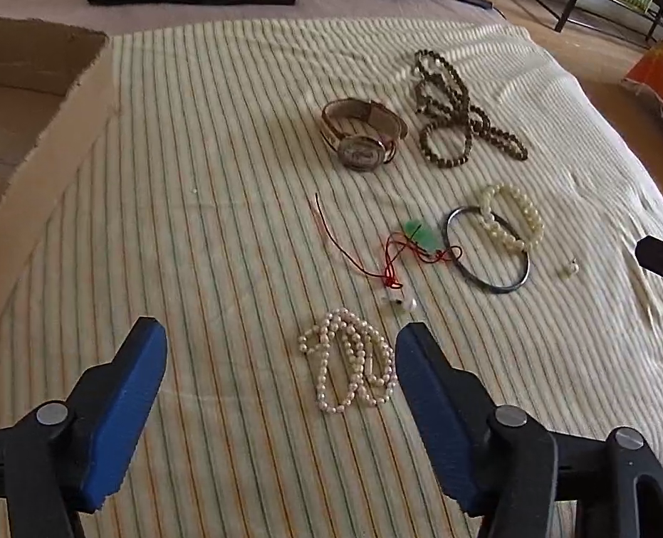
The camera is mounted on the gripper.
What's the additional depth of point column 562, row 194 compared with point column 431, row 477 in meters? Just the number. 0.142
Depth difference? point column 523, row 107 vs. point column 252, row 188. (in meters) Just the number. 0.141
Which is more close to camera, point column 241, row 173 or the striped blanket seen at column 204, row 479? striped blanket seen at column 204, row 479
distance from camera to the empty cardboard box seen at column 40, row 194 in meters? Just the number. 0.193
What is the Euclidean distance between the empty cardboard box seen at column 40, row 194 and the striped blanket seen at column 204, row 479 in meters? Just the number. 0.166
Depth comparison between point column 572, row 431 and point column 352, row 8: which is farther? point column 352, row 8
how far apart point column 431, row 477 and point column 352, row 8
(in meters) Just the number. 0.472
